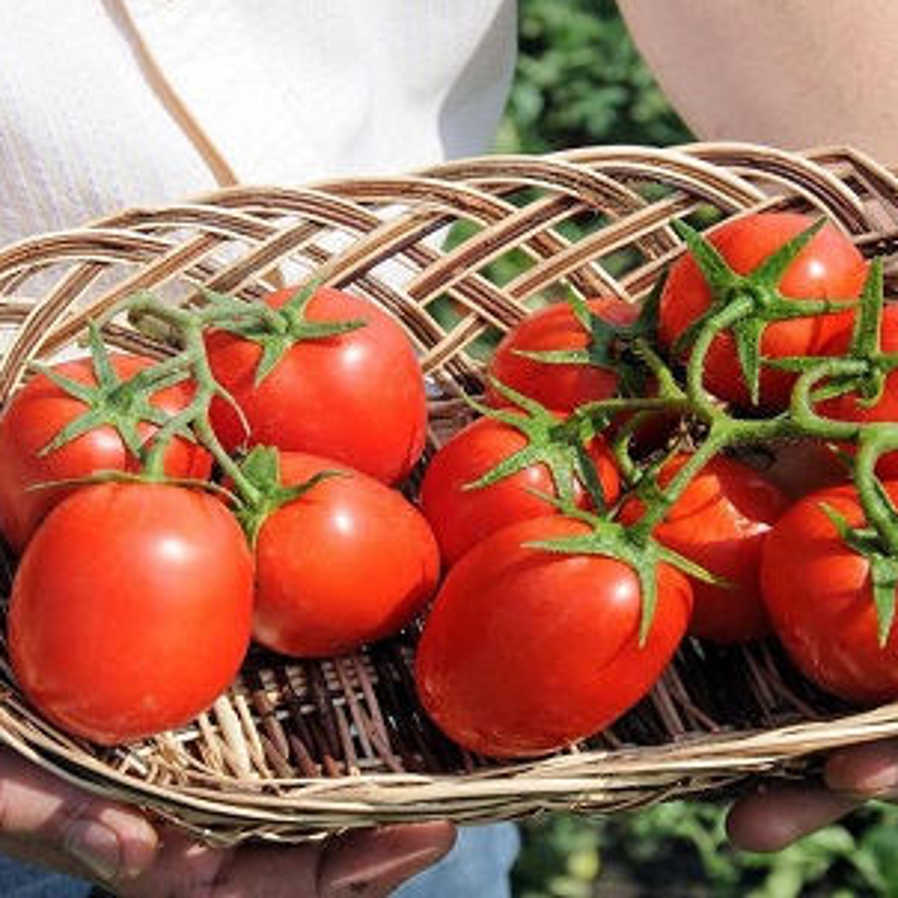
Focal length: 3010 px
### What size is the green calyx at 747,301 along its longest edge? Use inches. Just the number.
2.1

### What does the ripe tomato at 542,640 measure across? Use inches. Just the number.
2.2

### What depth would a depth sensor at the camera report for the green calyx at 747,301? Use inches. Just the number.
31.2

